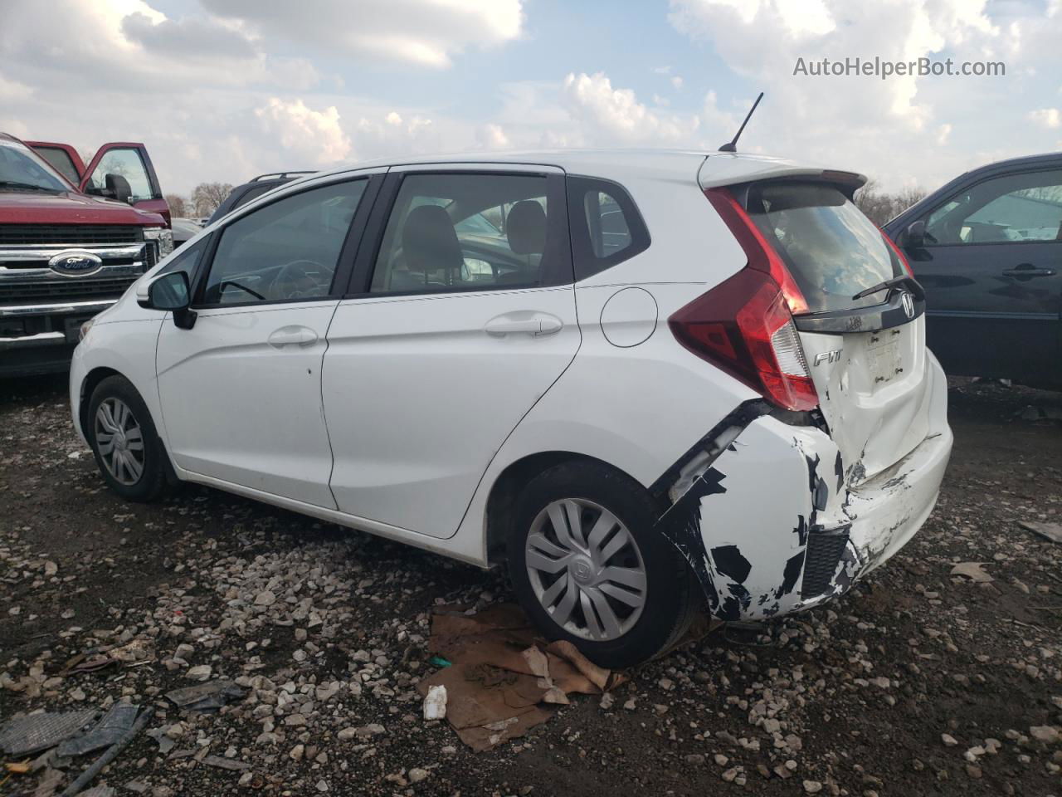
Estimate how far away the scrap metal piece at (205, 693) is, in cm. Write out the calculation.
Edge pixels: (174, 705), (244, 688)
True size: about 23.5 cm
Size in pixels = sqrt((244 - 174)^2 + (705 - 688)^2) = 72 px
Focal length: about 840 px
Depth = focal length * true size / size in pixels = 840 * 23.5 / 72 = 274.2 cm
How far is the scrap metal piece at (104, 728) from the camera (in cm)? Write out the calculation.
Edge pixels: (65, 757), (138, 704)
True size: about 26.7 cm
Size in pixels = sqrt((138 - 65)^2 + (757 - 704)^2) = 90 px
Depth = focal length * true size / size in pixels = 840 * 26.7 / 90 = 249.2 cm
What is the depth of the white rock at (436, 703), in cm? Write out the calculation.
Edge pixels: (437, 685), (433, 721)
True size: about 11.2 cm
Size in pixels = sqrt((437 - 433)^2 + (721 - 685)^2) = 36 px
Depth = focal length * true size / size in pixels = 840 * 11.2 / 36 = 261.3 cm
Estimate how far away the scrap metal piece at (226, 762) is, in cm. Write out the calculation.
Edge pixels: (202, 759), (250, 768)
True size: about 13.9 cm
Size in pixels = sqrt((250 - 202)^2 + (768 - 759)^2) = 49 px
Depth = focal length * true size / size in pixels = 840 * 13.9 / 49 = 238.3 cm
